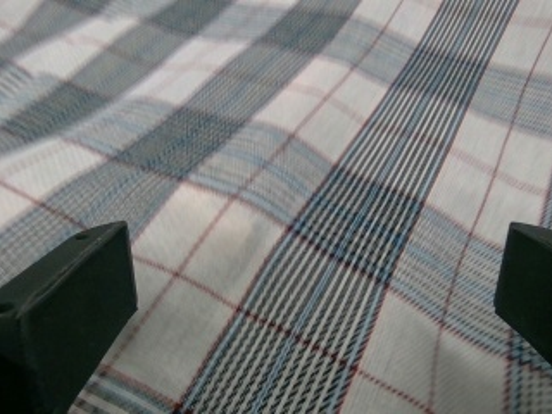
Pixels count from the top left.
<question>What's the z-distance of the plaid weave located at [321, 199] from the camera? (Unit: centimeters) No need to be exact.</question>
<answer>15 cm</answer>
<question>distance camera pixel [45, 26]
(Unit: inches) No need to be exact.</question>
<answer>9 in</answer>
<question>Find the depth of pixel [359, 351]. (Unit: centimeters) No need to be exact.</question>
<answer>11 cm</answer>
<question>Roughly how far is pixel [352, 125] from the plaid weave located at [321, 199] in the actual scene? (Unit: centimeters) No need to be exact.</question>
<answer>5 cm</answer>
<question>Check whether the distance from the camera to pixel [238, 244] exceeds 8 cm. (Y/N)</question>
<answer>Y</answer>
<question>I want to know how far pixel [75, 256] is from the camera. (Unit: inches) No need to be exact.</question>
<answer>3 in</answer>
